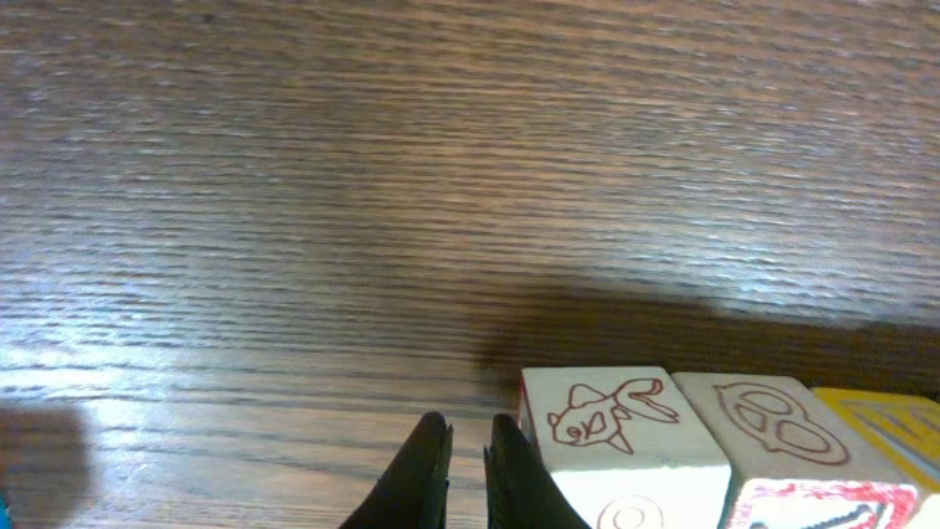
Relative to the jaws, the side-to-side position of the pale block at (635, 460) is 0.028 m to the right.
